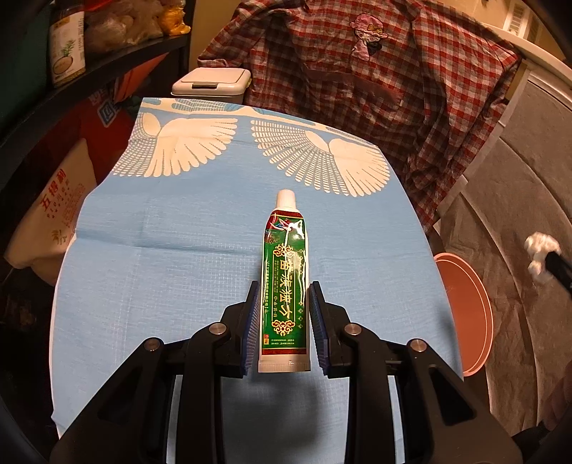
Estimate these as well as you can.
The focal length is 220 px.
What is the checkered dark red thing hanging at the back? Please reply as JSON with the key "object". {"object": "plaid fabric"}
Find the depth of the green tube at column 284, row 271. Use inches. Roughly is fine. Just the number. 5
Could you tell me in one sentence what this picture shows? A black two-fingered gripper is positioned around a green, red and white tube over a surface covered with a blue cloth that has cream wing-like patterns, with a red plaid fabric hanging behind it.
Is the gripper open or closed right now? Partly open, around the tube
